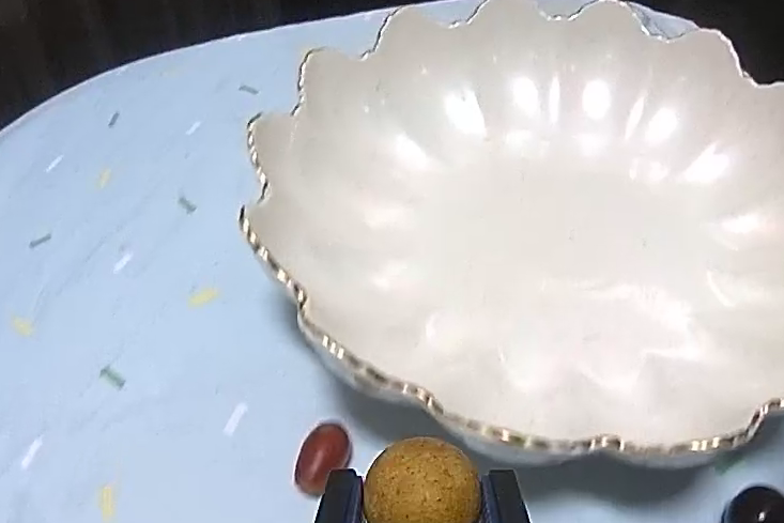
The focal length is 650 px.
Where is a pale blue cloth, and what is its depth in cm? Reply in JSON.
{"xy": [86, 456], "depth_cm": 24.7}
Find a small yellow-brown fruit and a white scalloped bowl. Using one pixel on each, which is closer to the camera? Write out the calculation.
Small yellow-brown fruit: at (418, 490), depth: about 10.9 cm
White scalloped bowl: at (573, 234), depth: about 30.9 cm
Comparison: 10.9 < 30.9
Answer: small yellow-brown fruit
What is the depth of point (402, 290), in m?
0.29
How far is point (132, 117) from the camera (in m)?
0.39
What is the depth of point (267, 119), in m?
0.27
